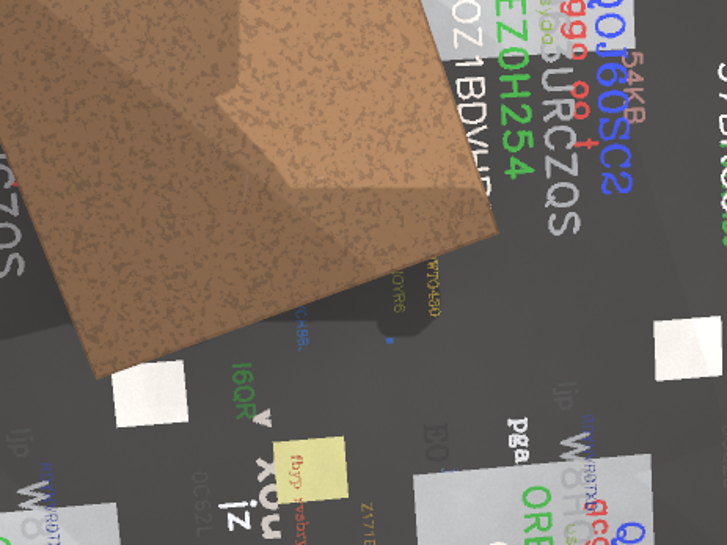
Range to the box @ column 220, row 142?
166 millimetres
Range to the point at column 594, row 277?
231 millimetres
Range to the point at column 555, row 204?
229 millimetres
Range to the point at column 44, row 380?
224 millimetres
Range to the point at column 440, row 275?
228 millimetres
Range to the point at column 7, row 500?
226 millimetres
